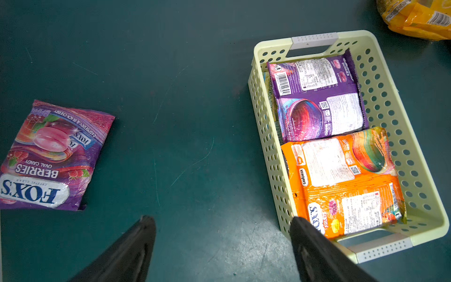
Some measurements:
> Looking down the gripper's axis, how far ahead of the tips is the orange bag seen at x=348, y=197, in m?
Around 0.098 metres
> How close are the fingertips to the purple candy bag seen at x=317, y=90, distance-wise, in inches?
Around 9.6 inches
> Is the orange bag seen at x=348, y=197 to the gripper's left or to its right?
Right
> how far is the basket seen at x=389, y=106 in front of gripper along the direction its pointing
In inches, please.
Around 7.0 inches
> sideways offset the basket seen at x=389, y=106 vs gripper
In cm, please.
26.0 centimetres to the right
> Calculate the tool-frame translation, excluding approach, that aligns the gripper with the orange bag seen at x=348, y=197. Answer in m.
0.176 metres to the right; 0.083 metres down
